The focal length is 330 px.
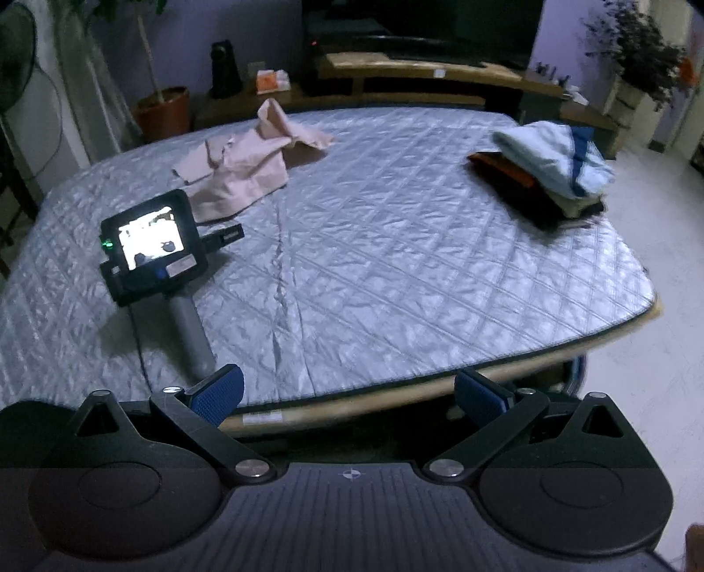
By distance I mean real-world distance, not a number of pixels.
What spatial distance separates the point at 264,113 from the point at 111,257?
0.420 meters

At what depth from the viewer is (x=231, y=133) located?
63.7 centimetres

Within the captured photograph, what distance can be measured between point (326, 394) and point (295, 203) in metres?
0.303

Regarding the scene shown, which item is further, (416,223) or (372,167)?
(372,167)

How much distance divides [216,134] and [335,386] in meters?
0.620

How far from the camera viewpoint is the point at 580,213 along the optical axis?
1.557 feet

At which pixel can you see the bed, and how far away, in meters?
(396,247), 0.445 meters

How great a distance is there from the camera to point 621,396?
0.728m

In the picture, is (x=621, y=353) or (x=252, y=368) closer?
(x=252, y=368)

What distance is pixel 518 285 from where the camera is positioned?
41.1 cm

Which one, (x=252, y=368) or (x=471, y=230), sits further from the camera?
(x=471, y=230)

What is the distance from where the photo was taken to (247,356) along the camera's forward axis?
1.142ft

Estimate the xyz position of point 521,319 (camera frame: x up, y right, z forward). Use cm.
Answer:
(-3.0, 21.7, 38.2)

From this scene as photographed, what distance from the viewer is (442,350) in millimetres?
357

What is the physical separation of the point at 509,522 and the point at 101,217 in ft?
2.321

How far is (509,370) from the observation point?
1.144ft

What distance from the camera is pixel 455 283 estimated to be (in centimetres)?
41.2

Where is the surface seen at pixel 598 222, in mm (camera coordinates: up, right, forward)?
(144, 486, 503)
